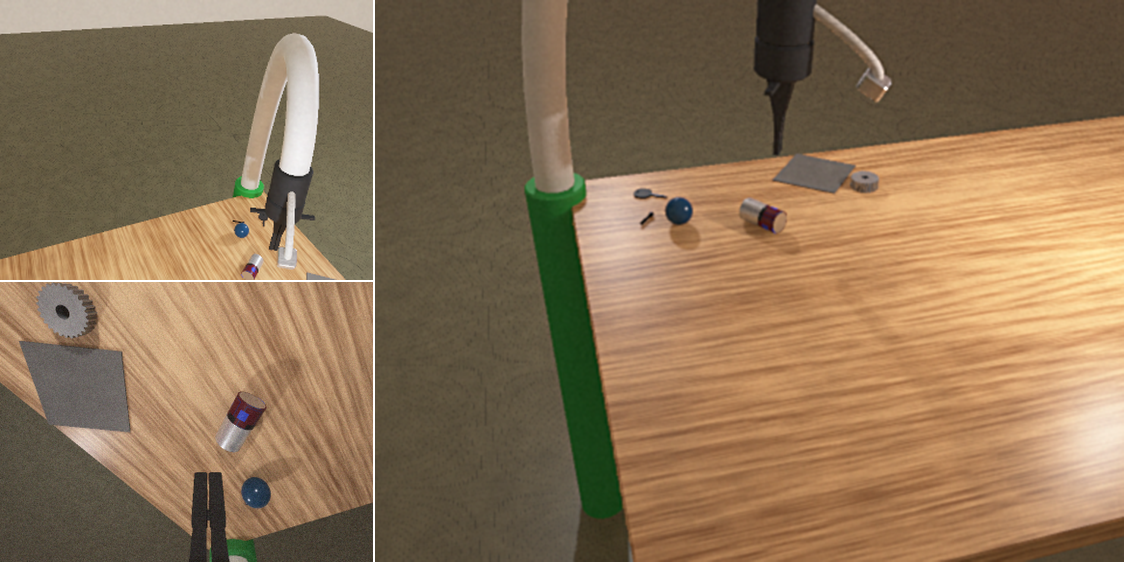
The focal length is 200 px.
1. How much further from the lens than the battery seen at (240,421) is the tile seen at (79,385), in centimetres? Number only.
3.1
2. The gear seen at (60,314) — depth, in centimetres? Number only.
17.7
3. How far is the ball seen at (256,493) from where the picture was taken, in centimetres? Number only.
25.6
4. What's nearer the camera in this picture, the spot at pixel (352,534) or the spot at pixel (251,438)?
spot at pixel (251,438)
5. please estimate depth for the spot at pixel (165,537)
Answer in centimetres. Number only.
179.0
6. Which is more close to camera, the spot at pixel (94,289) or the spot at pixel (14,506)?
spot at pixel (94,289)
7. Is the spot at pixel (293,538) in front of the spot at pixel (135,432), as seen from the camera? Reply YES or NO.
NO
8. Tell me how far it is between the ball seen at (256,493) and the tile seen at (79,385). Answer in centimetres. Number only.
24.8
